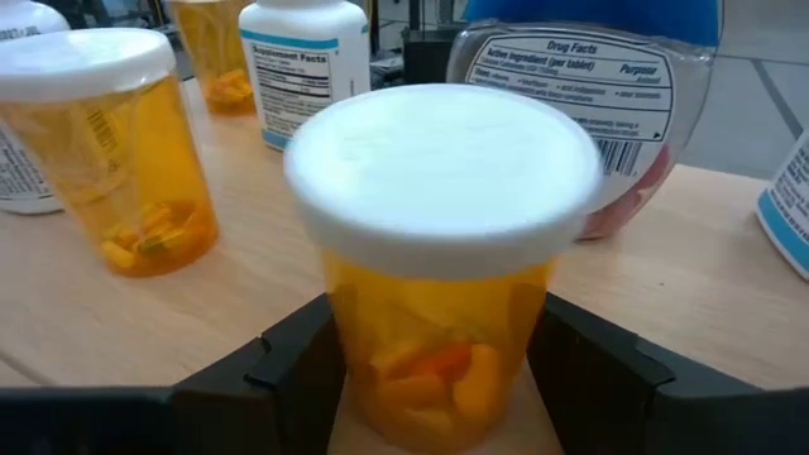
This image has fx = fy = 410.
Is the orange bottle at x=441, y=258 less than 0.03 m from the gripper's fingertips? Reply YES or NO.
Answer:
NO
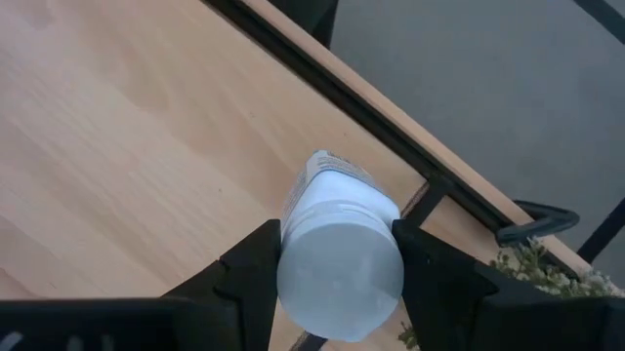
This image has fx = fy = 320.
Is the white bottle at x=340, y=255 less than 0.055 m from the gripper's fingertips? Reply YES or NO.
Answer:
YES
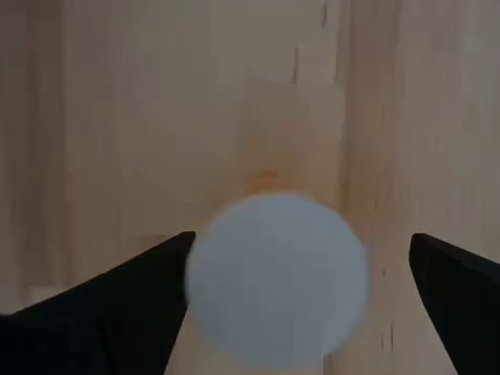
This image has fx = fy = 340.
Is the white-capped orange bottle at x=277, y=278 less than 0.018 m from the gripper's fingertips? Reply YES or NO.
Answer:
NO
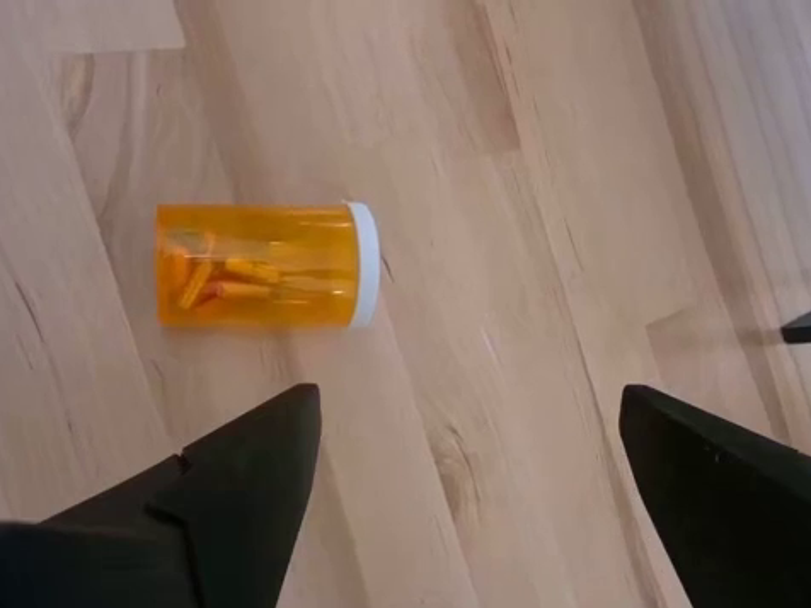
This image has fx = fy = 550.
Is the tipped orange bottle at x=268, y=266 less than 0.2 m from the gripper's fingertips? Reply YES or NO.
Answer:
YES
